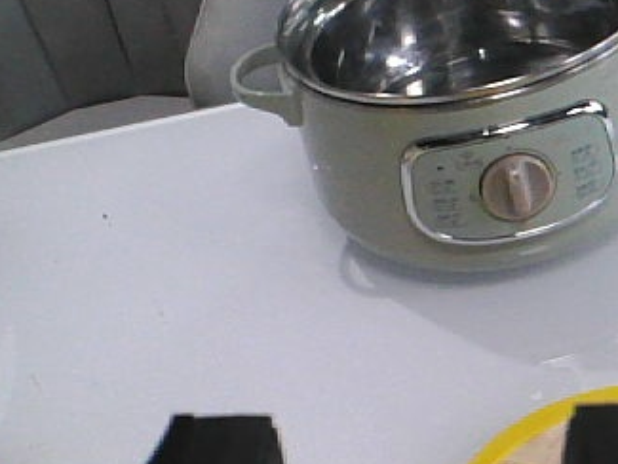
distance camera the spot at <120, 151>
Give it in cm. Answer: 83.0 centimeters
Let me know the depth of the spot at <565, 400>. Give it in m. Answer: 0.471 meters
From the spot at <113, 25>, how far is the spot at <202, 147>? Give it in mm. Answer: 817 millimeters
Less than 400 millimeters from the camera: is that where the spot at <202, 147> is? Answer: No
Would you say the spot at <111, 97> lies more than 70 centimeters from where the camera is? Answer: Yes
